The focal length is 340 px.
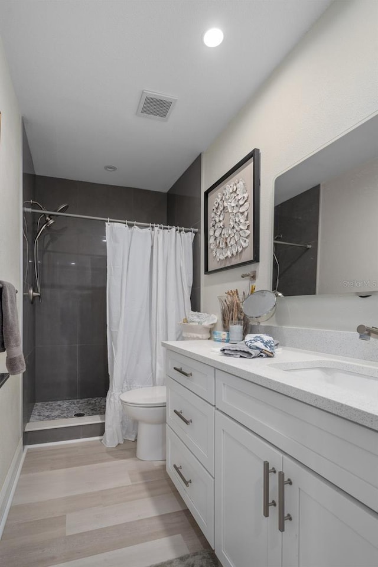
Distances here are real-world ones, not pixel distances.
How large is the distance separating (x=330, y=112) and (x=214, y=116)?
3.46 ft

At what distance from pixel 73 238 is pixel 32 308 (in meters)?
0.89

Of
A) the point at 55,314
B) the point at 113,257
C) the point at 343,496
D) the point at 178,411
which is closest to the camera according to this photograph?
the point at 343,496

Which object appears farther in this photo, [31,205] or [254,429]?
[31,205]

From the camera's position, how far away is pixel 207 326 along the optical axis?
8.29ft

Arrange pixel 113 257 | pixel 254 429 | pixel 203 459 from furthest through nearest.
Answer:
pixel 113 257 → pixel 203 459 → pixel 254 429

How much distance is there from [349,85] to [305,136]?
1.01ft

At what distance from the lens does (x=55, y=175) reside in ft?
11.7

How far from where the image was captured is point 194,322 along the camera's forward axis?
2.62 meters

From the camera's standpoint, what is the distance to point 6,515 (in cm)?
174

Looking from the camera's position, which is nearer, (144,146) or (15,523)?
(15,523)

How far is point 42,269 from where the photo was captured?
354cm

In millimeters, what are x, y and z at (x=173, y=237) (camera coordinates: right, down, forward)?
(-136, -398, 2973)

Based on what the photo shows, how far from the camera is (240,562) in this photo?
3.84ft

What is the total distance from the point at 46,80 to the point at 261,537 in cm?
248

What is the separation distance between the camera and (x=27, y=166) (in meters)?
2.75

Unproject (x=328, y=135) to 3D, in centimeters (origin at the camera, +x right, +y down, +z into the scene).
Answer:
(65, -69, 158)

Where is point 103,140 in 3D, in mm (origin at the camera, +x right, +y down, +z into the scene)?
(-696, -1163, 2787)

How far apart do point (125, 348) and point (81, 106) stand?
180 centimetres

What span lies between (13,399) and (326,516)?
1.96 m

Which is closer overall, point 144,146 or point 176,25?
point 176,25

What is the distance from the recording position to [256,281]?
2139 mm

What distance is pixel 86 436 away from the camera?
2.73m
